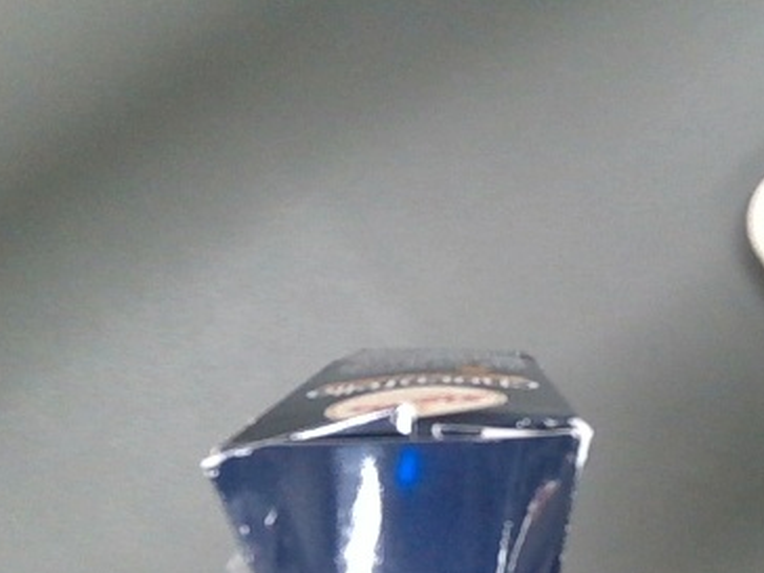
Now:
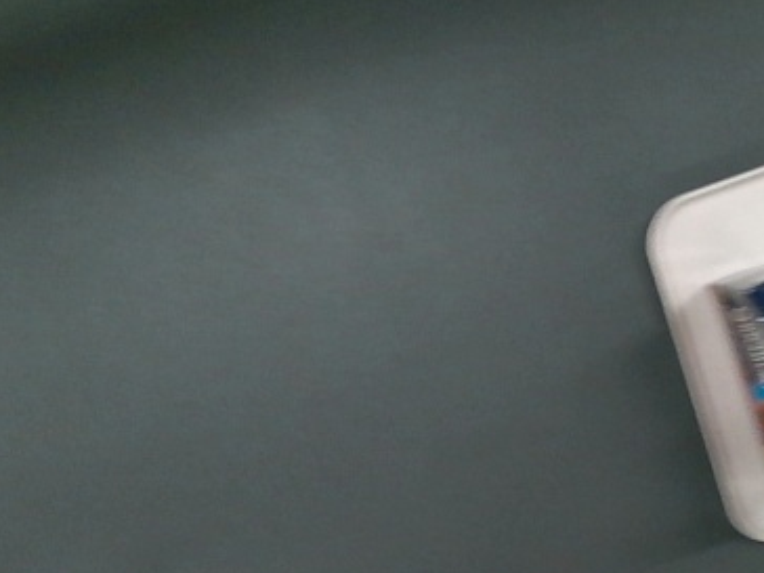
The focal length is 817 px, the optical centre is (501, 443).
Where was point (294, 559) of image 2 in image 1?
out of view
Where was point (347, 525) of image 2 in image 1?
out of view
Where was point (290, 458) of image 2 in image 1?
out of view
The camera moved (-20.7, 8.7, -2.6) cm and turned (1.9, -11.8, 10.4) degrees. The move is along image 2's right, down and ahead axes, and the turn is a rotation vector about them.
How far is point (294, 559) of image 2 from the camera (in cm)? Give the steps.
Match in image 1: out of view, so can't triangulate
Depth ≈ 54.6 cm
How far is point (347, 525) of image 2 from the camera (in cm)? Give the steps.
Match in image 1: out of view, so can't triangulate
Depth ≈ 54.1 cm
